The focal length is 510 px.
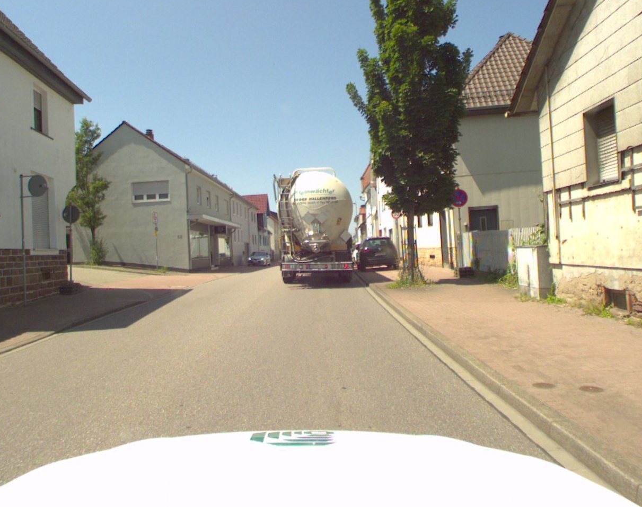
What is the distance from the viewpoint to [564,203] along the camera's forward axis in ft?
31.4

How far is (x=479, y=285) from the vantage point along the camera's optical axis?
534 inches

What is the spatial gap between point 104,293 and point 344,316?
10465 mm

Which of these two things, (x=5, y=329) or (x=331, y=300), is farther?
(x=331, y=300)

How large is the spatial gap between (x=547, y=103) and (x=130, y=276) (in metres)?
21.8

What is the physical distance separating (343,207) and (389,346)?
9564 mm

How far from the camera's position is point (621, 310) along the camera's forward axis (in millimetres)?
8265

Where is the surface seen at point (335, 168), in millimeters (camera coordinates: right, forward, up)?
(392, 16782, 2751)

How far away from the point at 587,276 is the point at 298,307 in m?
5.67

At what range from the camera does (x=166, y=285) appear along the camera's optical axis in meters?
21.1

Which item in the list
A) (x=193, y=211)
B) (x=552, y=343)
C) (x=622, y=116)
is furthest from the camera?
(x=193, y=211)

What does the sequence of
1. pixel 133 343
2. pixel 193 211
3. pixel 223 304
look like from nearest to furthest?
pixel 133 343 → pixel 223 304 → pixel 193 211

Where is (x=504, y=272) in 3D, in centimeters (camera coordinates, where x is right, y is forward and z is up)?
(484, 1420, -49)

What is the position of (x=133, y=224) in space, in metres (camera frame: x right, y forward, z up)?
(-11.88, 31.55, 1.83)

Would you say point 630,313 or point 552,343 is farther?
point 630,313

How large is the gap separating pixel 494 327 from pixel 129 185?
28387 mm

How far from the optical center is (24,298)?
540 inches

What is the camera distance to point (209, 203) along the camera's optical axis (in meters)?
38.5

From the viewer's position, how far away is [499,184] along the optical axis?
21.1 meters

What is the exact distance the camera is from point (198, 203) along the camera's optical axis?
116 feet

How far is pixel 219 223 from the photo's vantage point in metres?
37.3

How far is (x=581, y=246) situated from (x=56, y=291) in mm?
15060

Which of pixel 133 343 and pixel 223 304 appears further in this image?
pixel 223 304
